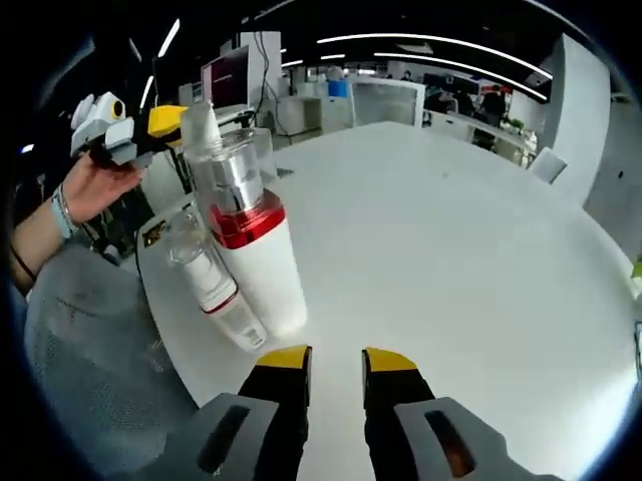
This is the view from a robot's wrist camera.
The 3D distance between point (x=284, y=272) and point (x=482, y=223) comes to 13 inches.
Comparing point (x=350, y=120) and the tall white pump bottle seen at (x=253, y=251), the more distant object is point (x=350, y=120).
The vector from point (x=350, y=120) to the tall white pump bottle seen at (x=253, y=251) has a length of 53 inches.
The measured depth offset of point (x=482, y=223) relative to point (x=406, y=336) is 5 inches.
